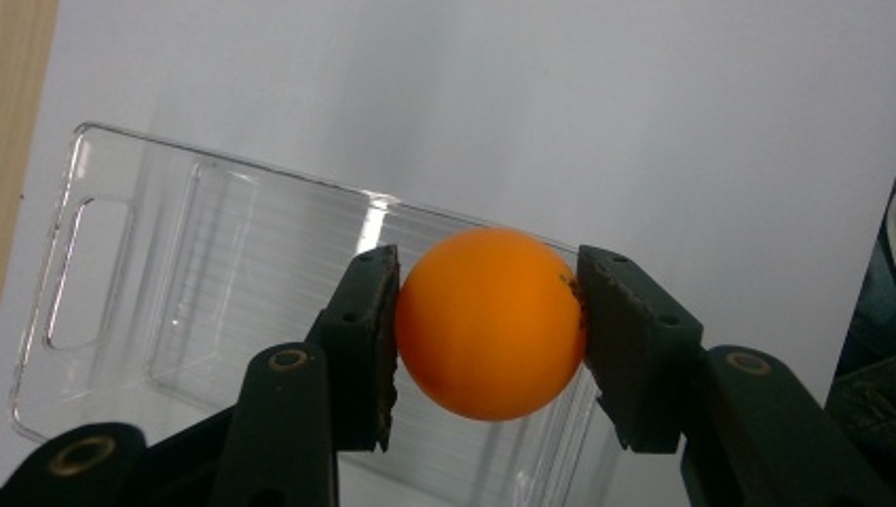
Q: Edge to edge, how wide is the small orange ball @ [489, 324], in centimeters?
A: Roughly 3 cm.
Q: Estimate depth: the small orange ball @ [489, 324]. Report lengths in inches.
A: It's roughly 3 in from the lens.
